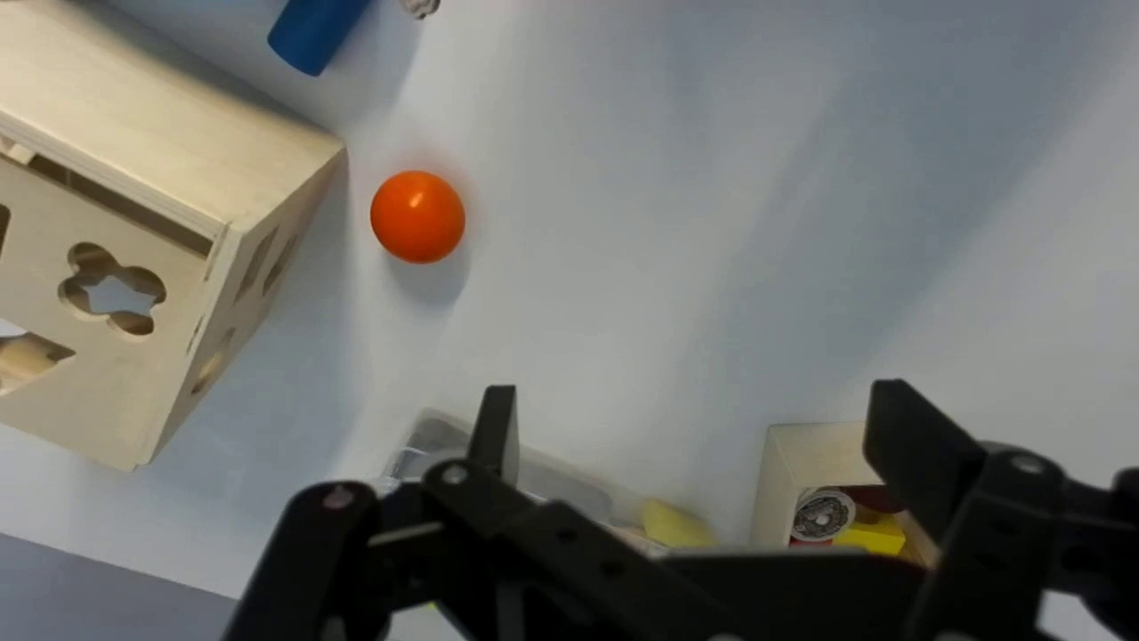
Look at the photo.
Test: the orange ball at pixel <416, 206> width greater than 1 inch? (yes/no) Yes.
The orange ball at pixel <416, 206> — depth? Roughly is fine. ~0.36 metres.
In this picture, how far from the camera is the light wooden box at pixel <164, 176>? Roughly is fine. ~0.25 metres.
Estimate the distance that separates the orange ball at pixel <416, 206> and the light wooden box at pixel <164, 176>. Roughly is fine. ~0.13 metres.
